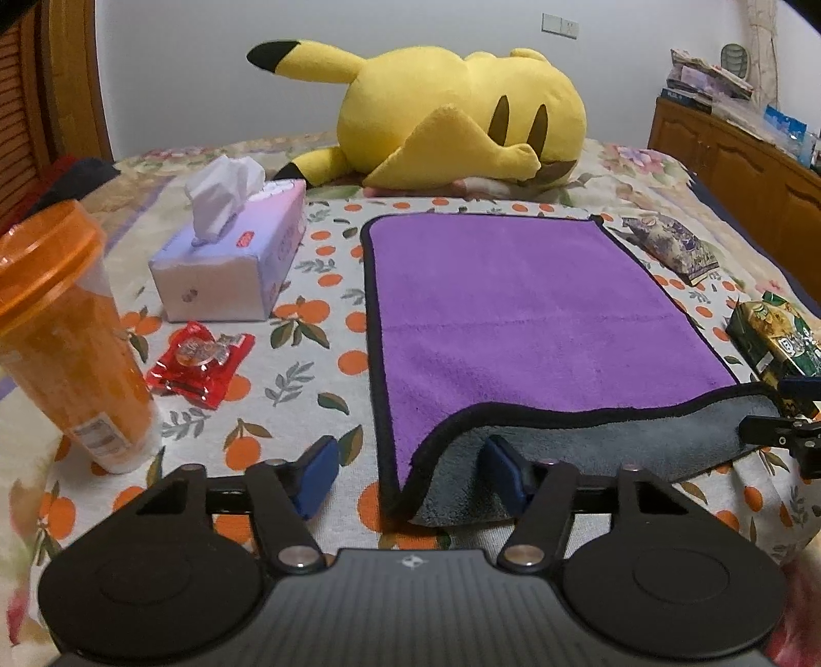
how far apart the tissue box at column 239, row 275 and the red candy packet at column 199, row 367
approx. 6.7 cm
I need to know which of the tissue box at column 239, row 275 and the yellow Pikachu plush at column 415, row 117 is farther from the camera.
the yellow Pikachu plush
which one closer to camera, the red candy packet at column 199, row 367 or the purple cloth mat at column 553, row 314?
the red candy packet
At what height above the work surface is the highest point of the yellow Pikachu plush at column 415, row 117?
approx. 19.7 cm
